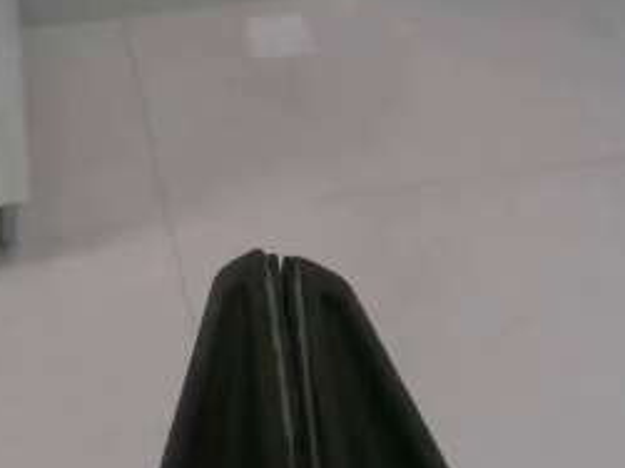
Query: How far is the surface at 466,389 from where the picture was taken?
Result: around 86.8 centimeters
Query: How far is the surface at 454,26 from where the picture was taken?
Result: around 135.0 centimeters
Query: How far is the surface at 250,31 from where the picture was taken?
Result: around 130.6 centimeters
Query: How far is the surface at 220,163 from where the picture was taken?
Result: around 108.4 centimeters
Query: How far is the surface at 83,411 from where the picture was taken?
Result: around 80.2 centimeters
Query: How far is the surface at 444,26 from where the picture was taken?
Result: around 134.8 centimeters
